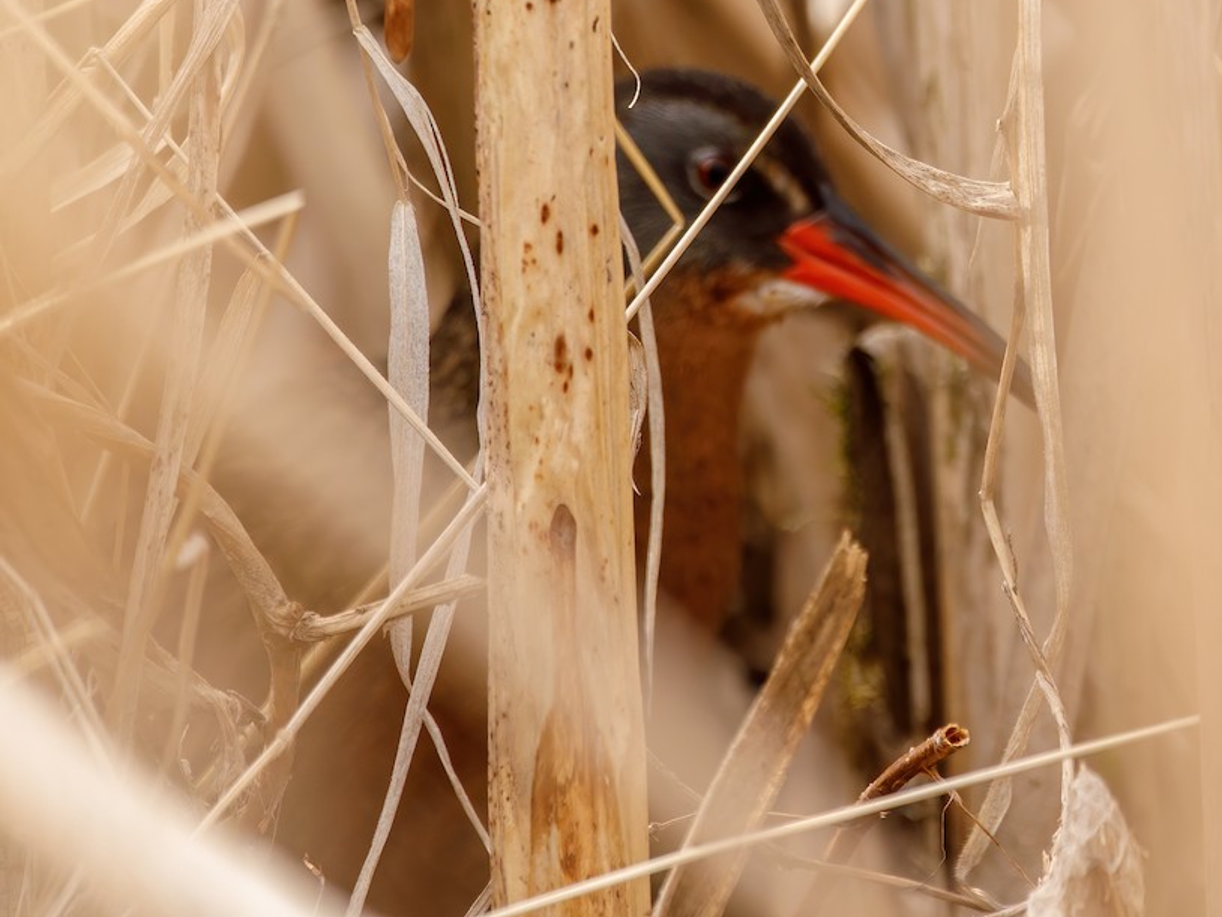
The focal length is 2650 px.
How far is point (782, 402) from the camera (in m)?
0.421
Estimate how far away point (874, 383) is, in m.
0.360
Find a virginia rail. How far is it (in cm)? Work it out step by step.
Position in the image: (700, 437)
Endpoints: (317, 863), (814, 149)
Size in the image = sqrt((814 - 317)^2 + (863 - 149)^2) = 870 px
Actual size ≈ 11.9 cm
Depth = focal length * actual size / size in the image = 2650 * 11.9 / 870 = 36.2 cm
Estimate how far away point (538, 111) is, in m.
0.224
